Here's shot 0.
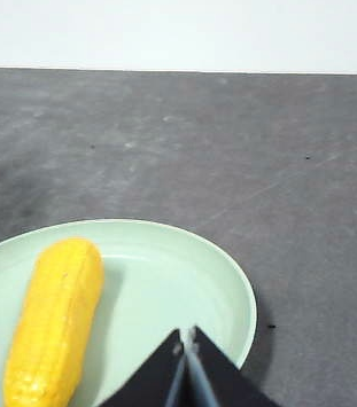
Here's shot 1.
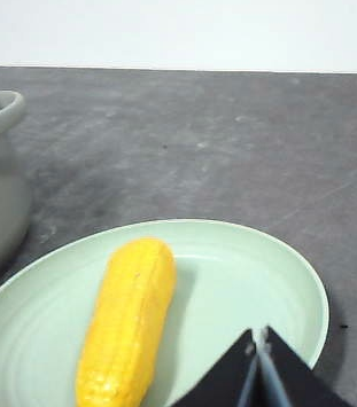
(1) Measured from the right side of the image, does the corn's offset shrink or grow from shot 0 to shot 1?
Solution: shrink
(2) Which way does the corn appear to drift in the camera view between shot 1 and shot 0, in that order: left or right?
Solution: left
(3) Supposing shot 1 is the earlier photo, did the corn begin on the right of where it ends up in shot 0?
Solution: yes
